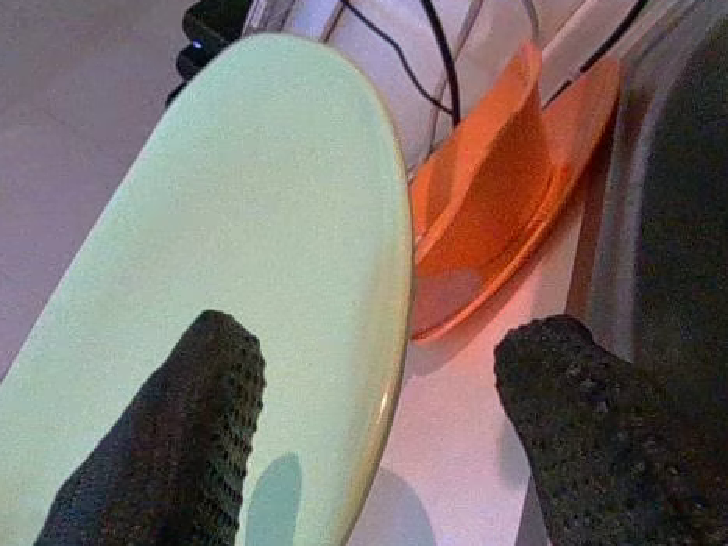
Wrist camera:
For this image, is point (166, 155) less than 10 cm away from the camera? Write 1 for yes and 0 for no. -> 0
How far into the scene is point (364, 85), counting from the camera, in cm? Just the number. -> 15.7
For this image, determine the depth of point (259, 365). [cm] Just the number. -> 9.8
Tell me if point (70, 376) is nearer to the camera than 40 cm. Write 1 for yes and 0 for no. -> 1
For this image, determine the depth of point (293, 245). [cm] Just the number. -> 16.6
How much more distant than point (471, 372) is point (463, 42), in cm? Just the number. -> 17.4
